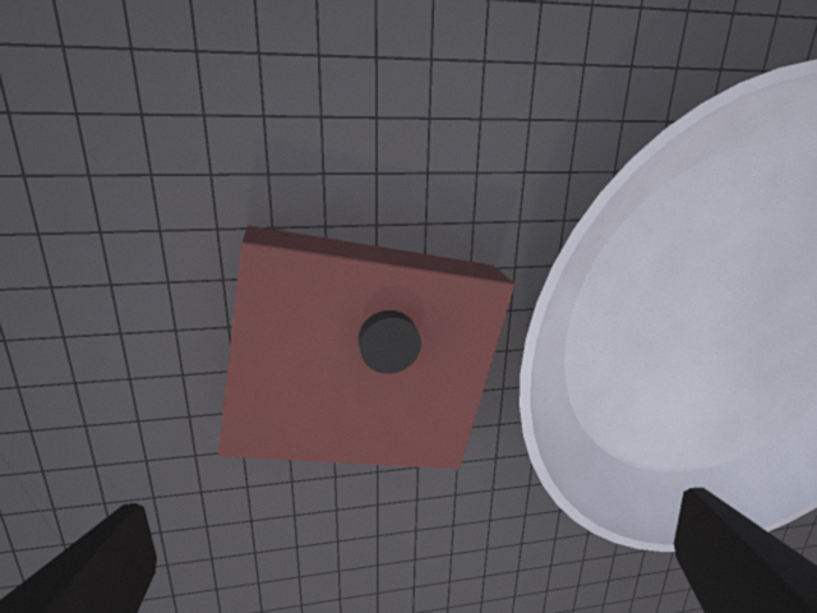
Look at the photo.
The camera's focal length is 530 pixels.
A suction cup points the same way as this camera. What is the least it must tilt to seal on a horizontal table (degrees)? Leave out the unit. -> 25
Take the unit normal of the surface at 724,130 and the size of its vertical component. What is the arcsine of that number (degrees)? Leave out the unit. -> 53
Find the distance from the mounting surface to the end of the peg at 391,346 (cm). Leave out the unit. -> 0.6
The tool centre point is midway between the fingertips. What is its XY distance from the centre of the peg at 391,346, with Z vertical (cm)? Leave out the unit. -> 1.1
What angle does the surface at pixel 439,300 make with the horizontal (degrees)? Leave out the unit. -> 0
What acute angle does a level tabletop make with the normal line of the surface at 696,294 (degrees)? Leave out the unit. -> 90
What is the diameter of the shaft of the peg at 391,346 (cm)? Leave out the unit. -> 1.9
